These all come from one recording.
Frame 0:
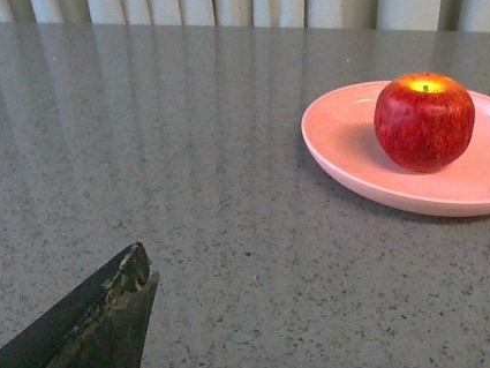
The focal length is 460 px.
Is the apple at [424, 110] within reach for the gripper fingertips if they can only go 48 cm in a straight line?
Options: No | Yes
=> Yes
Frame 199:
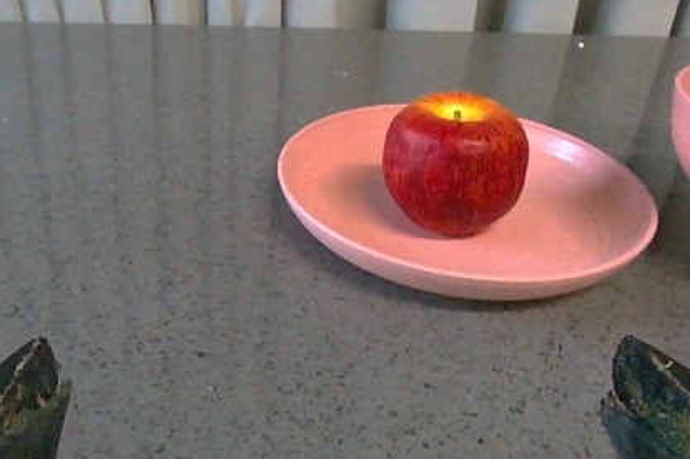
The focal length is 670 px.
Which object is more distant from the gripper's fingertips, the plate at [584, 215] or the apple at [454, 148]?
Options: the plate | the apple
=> the plate
